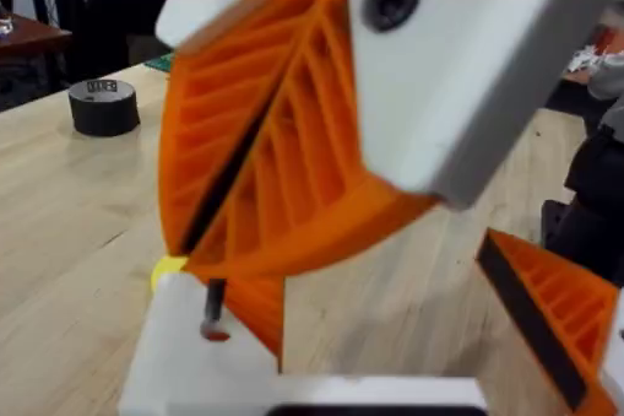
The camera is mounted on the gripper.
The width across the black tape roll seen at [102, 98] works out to 82 mm.
